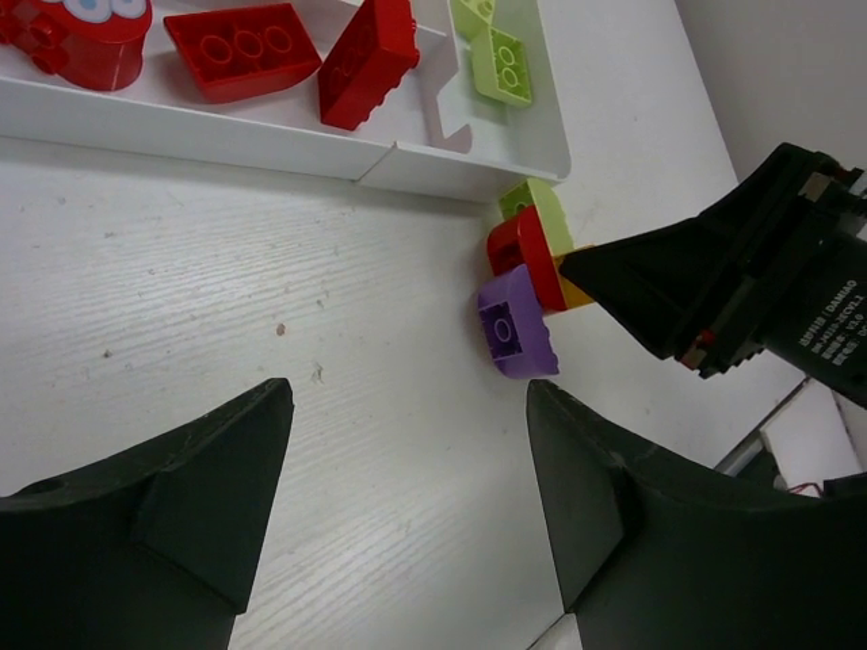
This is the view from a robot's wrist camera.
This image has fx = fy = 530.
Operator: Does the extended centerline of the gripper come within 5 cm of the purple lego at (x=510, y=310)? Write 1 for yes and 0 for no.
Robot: 0
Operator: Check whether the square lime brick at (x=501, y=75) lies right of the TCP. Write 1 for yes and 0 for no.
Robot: 1
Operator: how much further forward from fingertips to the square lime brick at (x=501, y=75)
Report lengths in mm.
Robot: 262 mm
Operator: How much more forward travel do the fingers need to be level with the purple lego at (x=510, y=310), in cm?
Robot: 11.2 cm
